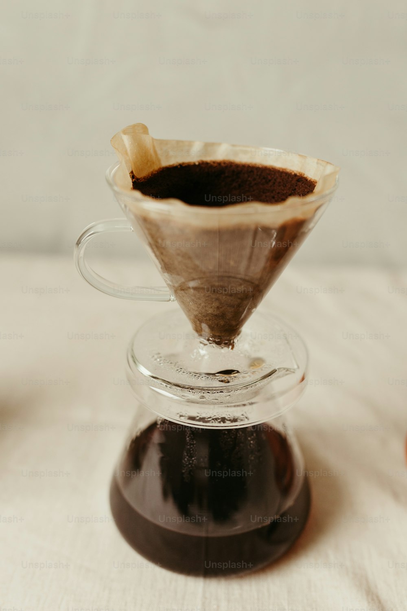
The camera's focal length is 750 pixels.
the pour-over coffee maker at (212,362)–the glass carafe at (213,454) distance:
49 millimetres.
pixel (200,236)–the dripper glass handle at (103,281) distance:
90 millimetres.
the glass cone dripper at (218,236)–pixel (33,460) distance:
227 millimetres.
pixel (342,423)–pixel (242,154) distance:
216 millimetres.
